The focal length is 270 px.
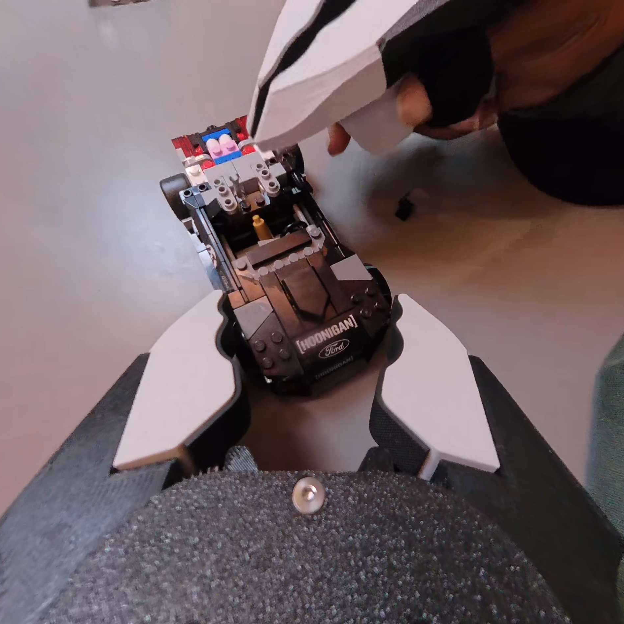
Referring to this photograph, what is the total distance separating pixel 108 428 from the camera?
0.209ft

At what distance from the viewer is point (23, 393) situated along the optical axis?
131 millimetres

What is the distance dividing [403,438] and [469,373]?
0.031 m

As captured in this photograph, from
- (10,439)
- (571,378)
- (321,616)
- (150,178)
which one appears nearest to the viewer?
(321,616)

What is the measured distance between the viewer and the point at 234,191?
141 millimetres

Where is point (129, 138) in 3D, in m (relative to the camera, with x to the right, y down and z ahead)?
(-0.121, -0.115, 0.177)

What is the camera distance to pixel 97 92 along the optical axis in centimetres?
18.6

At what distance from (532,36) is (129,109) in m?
0.230

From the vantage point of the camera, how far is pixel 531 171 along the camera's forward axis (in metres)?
0.182

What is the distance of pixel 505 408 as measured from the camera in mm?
70

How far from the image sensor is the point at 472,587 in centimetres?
3.9

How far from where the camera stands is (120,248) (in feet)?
0.508

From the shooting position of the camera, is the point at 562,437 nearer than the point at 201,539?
No

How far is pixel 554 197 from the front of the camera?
0.597ft

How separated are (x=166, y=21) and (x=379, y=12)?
9.02 inches

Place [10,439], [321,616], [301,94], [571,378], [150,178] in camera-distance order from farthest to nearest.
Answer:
[150,178] > [571,378] > [10,439] > [301,94] > [321,616]

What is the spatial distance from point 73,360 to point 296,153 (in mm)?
162

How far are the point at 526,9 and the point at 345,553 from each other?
178 millimetres

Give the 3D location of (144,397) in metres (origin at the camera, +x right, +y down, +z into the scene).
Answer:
(-0.045, 0.023, 0.071)

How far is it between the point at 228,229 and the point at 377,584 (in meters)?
0.143

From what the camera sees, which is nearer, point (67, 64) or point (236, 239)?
point (236, 239)

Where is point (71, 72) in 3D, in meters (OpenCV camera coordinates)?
(-0.171, -0.171, 0.190)

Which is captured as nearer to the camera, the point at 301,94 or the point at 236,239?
the point at 301,94
